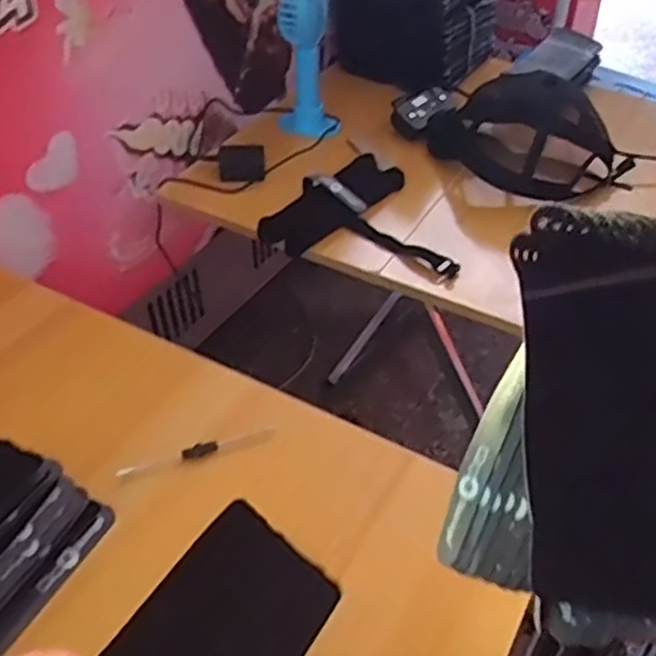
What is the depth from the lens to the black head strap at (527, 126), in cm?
94.6
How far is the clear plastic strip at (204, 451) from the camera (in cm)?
55.3
